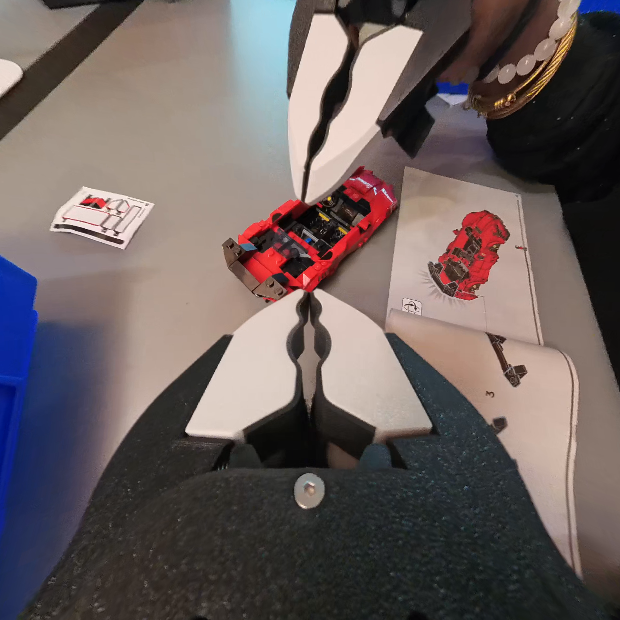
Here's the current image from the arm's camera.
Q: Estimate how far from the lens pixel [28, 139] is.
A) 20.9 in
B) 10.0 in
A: B
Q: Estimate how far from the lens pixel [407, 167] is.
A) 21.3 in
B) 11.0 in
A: B
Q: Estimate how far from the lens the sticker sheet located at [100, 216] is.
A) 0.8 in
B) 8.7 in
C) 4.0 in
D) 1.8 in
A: B
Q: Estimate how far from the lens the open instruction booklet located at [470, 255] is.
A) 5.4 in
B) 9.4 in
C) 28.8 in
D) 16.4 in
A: B
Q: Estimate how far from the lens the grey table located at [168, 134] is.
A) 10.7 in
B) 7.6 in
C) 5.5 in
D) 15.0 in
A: A
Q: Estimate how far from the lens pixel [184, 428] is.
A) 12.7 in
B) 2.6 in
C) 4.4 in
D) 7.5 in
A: B
